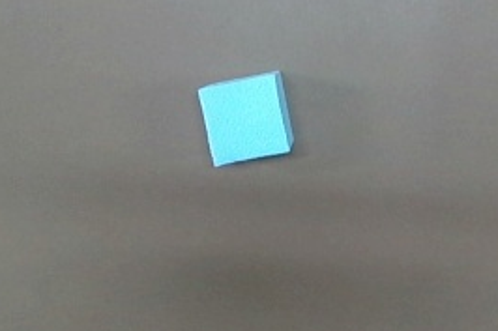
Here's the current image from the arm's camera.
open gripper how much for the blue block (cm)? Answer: I'd say 6.2 cm.
